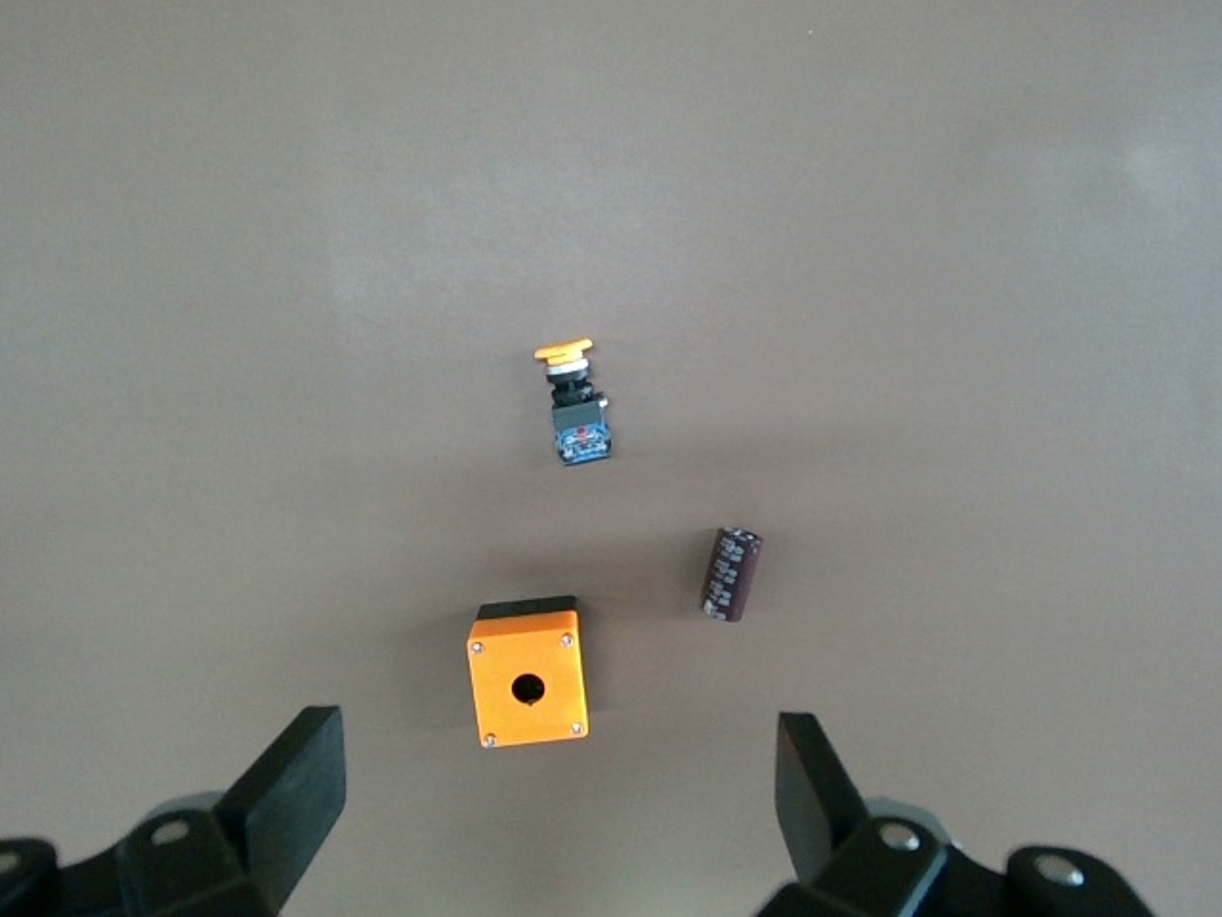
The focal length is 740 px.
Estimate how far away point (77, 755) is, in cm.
54.2
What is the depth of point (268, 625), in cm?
53.2
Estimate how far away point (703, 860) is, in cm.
58.6
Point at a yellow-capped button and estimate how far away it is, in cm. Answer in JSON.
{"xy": [575, 405], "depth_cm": 48.7}
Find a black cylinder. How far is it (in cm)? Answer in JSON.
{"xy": [730, 575], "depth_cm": 51.6}
